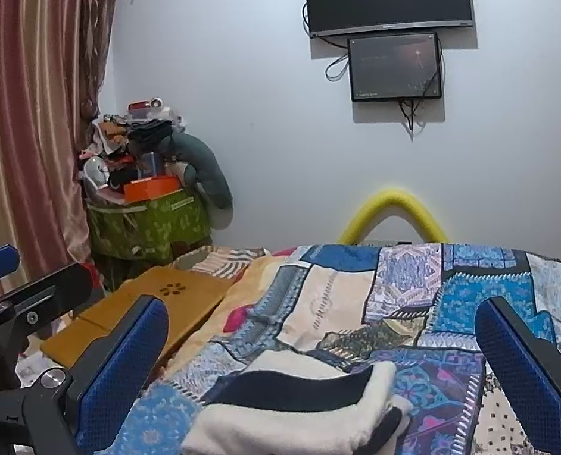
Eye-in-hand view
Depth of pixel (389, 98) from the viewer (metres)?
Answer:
1.444 metres.
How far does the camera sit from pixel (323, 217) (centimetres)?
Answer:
182.1 centimetres.
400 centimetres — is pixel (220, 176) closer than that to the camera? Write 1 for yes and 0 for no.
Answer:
1
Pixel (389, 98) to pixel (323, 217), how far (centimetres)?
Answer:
67.1 centimetres.
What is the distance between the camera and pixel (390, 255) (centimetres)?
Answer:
92.3 centimetres.
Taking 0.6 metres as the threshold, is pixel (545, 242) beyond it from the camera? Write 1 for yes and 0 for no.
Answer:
1
